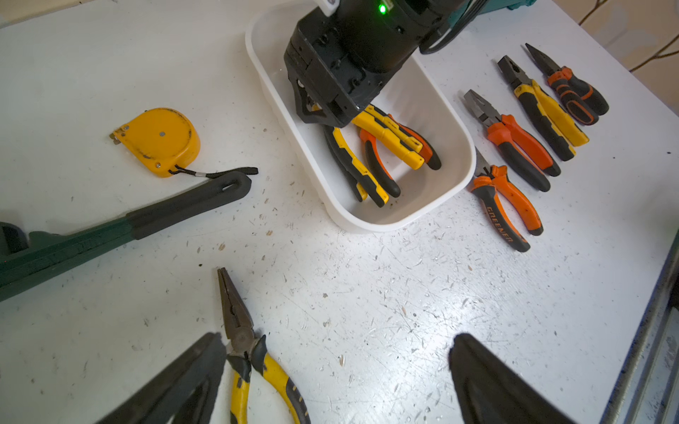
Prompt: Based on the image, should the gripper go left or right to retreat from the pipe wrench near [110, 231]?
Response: Right.

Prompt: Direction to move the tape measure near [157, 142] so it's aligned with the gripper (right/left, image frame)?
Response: Right.

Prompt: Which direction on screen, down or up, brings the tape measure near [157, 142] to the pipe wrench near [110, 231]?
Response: Down.

